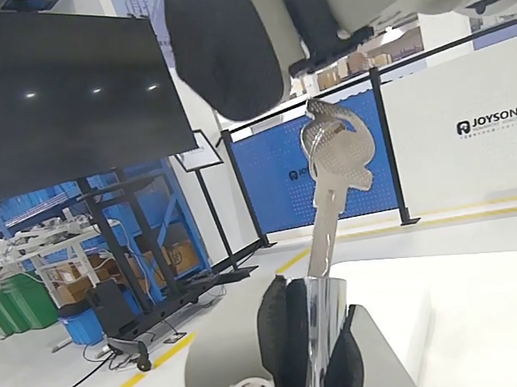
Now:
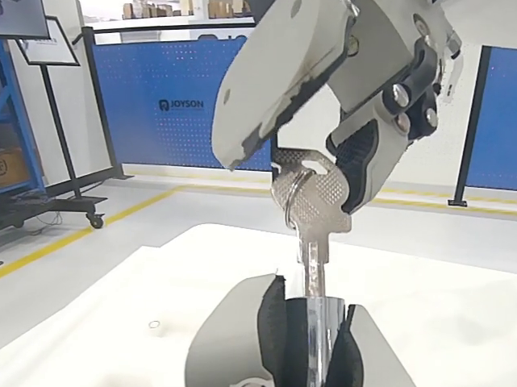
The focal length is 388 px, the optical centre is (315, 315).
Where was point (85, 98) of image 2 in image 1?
[231, 187]
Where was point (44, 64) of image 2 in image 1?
[197, 169]
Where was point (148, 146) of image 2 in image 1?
[284, 214]
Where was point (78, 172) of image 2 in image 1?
[234, 249]
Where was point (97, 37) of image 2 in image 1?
[233, 135]
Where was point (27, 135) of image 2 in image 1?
[192, 228]
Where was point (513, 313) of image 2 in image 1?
out of view
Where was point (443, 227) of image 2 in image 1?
out of view
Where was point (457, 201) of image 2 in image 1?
out of view
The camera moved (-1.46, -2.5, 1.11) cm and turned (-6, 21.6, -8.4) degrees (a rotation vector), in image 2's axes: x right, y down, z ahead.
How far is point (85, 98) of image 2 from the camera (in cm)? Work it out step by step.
Match in image 1: (231, 187)
Lens distortion: too large to triangulate
Depth ≈ 302.6 cm
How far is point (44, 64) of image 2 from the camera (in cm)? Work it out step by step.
Match in image 1: (197, 169)
Lens distortion: too large to triangulate
Depth ≈ 226.6 cm
